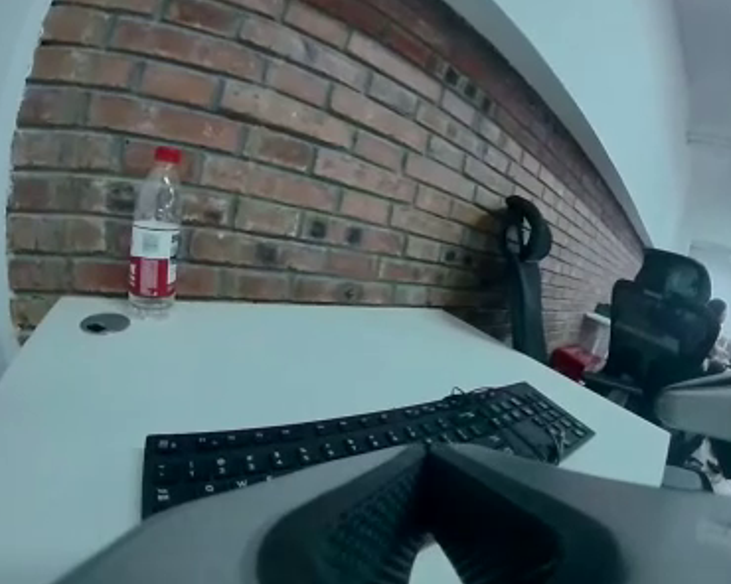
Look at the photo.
Operator: Distance of the spot at pixel (208, 143) from camera < 68 cm?
Robot: Yes.
Operator: Camera-to-spot at pixel (461, 324) range (centimeters)?
Robot: Measured from the camera, the spot at pixel (461, 324) is 69.2 cm away.
Operator: Please tell me the depth of the spot at pixel (496, 298) as seen from the camera. (Unit: centimeters)
Robot: Along the camera's viewing axis, the spot at pixel (496, 298) is 93.6 cm out.
Operator: For this photo, is the spot at pixel (285, 328) or the spot at pixel (180, 364) closer to the camera?
Robot: Out of the spot at pixel (285, 328) and the spot at pixel (180, 364), closest to the camera is the spot at pixel (180, 364).
Operator: Distance of the spot at pixel (283, 438) from the lens (centimeters)?
Robot: Seen from the camera, the spot at pixel (283, 438) lies at a depth of 21.0 cm.
Operator: depth of the spot at pixel (206, 257)
(Unit: centimeters)
Robot: The spot at pixel (206, 257) is at a depth of 47.3 cm.
Operator: Find the distance between the spot at pixel (180, 364) and the spot at pixel (496, 298). (Unit: centimeters)
Robot: As the crow flies, the spot at pixel (180, 364) to the spot at pixel (496, 298) is 89.9 cm.
